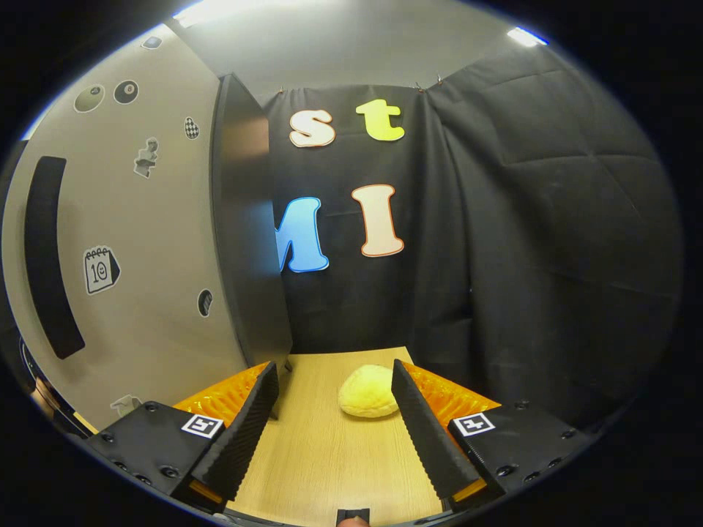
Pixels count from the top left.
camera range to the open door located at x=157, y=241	197 mm
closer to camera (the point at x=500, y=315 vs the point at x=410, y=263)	the point at x=500, y=315
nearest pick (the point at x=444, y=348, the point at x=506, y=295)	the point at x=506, y=295
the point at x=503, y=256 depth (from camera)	624 mm
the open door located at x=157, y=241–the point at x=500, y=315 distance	860 mm
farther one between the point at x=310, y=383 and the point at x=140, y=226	the point at x=310, y=383
